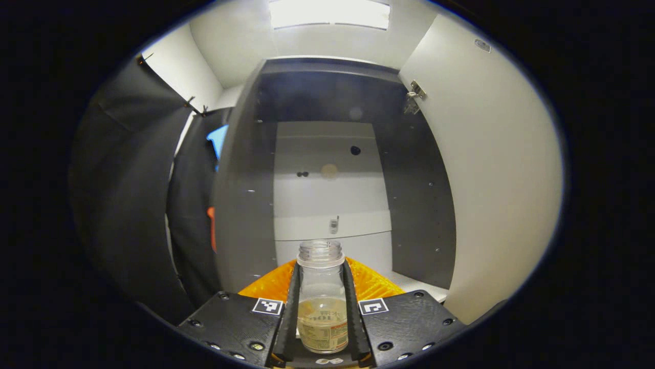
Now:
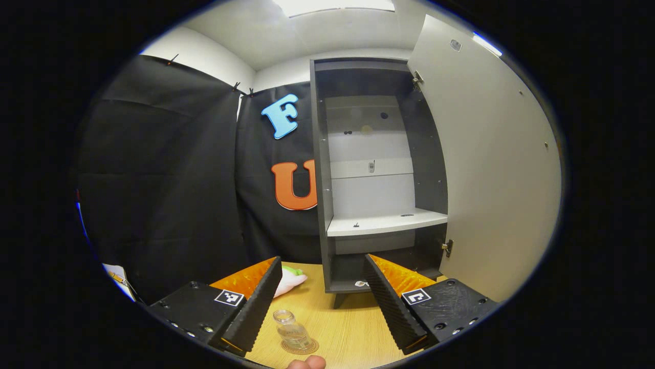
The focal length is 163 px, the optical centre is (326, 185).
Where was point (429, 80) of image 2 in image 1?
[434, 93]
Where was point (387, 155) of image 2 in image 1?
[356, 208]
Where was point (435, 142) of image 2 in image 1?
[438, 194]
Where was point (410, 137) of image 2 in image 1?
[390, 181]
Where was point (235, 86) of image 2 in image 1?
[189, 100]
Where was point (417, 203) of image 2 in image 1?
[395, 269]
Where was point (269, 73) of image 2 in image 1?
[234, 92]
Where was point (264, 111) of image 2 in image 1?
[210, 136]
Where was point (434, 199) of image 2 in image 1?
[425, 273]
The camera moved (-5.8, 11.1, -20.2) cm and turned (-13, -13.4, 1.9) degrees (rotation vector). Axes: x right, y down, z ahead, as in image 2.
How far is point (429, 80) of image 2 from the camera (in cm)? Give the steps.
Match in image 1: (434, 93)
Lens distortion: too large to triangulate
Depth by eye ~ 32.6 cm
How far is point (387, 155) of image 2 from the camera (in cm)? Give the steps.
Match in image 1: (356, 208)
Lens distortion: too large to triangulate
Depth by eye ~ 64.8 cm
